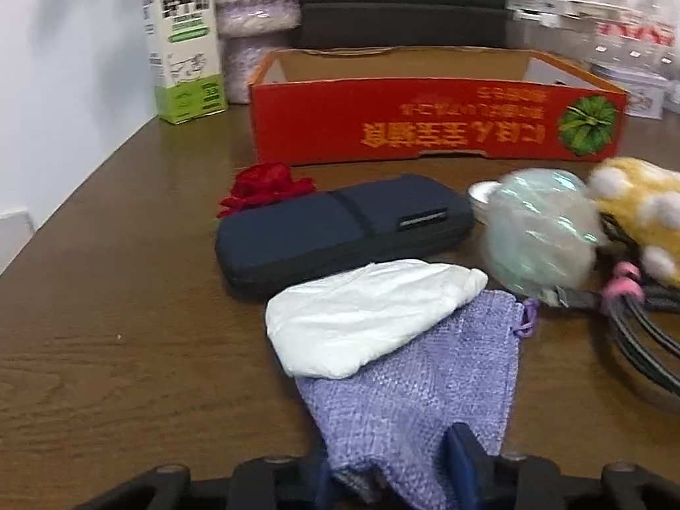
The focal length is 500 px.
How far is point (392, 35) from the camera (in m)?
0.537
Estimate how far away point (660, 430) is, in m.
0.177
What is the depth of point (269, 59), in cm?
46.2
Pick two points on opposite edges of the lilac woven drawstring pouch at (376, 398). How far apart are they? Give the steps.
Real size ≈ 7.3 cm
Opposite edges: (297, 382), (506, 425)
Size in the image = √((506 - 297)² + (425 - 382)²) = 213 px
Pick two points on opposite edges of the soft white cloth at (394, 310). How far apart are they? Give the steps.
Real size ≈ 8.8 cm
Opposite edges: (273, 345), (485, 285)
Size in the image = √((485 - 273)² + (345 - 285)²) = 220 px
